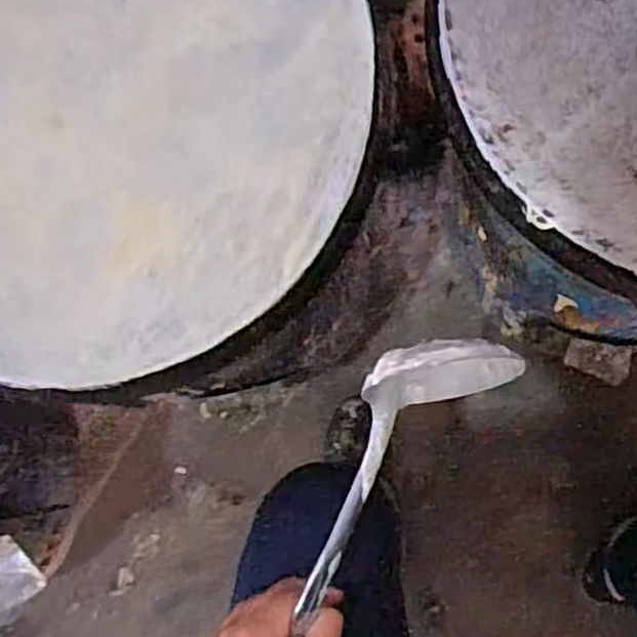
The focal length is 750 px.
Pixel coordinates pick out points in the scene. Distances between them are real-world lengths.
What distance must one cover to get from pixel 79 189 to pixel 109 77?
0.07 meters

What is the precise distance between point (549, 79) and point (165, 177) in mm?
253

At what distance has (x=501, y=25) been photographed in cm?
49.3

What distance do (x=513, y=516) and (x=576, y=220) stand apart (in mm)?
721

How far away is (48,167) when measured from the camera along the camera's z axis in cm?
51.5

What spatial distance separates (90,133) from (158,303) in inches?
4.65

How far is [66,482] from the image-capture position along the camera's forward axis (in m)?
0.92

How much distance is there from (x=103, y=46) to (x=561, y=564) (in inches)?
35.30

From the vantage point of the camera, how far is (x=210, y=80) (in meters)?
0.51

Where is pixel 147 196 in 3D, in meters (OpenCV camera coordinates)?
(-0.104, -0.074, 0.503)

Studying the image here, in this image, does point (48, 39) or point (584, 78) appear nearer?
point (584, 78)

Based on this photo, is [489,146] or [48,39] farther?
[48,39]

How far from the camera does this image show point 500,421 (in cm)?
109.8

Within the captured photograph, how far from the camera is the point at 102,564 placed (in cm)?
118.9

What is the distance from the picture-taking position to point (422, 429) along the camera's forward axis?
1082 mm

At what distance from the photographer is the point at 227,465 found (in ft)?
3.87

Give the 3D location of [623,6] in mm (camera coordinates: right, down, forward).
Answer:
(197, -198, 474)

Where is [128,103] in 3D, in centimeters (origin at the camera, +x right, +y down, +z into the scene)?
(-11.6, -13.5, 51.7)

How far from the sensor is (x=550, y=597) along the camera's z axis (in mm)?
1028

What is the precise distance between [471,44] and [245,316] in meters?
0.23
